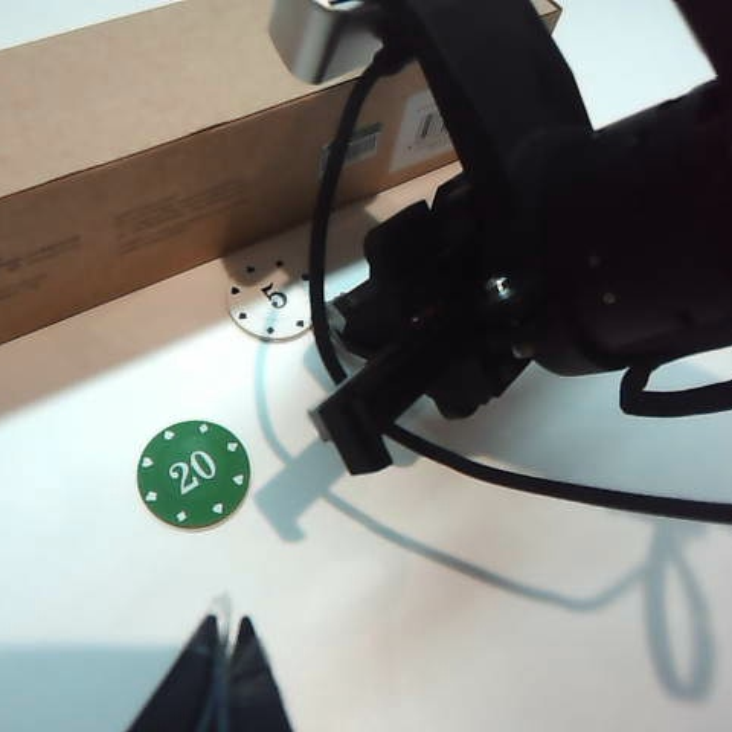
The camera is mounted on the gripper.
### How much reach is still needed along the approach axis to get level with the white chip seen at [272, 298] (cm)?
19.1 cm

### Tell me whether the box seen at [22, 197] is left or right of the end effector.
Left

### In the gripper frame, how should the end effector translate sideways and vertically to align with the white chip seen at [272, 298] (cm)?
Left: 0.1 cm; down: 3.1 cm

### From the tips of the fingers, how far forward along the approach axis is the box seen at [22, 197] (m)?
0.142 m

